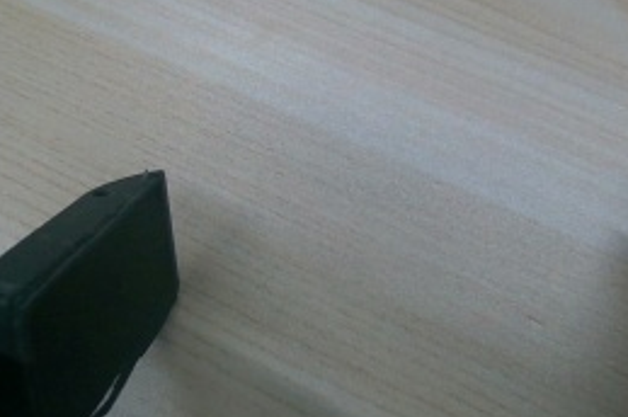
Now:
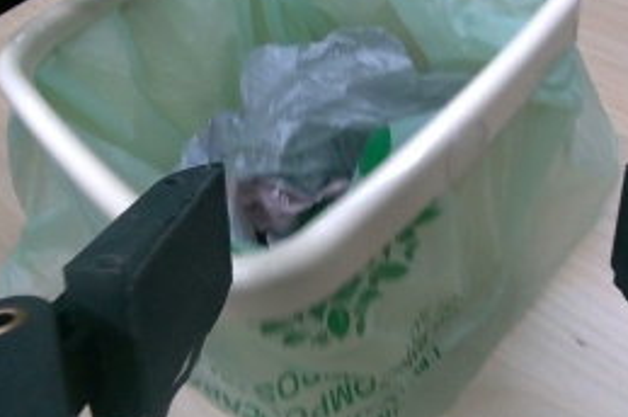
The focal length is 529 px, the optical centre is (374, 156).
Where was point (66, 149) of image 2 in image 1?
out of view
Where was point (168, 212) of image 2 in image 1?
on the gripper
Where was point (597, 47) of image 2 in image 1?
out of view
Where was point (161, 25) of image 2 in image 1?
out of view
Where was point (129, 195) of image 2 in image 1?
moved
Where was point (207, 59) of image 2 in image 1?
out of view
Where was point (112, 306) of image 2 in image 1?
on the gripper
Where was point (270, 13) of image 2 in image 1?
out of view
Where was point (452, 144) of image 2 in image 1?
out of view
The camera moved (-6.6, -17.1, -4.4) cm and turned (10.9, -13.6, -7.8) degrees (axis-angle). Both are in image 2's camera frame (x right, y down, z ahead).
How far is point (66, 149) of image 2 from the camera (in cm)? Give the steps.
Same point in image 1: out of view, so can't triangulate
Depth by eye ~ 14.9 cm
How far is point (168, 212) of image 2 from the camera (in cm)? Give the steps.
Same point in image 1: it moves with the camera, so can't triangulate
Depth by eye ~ 7.5 cm
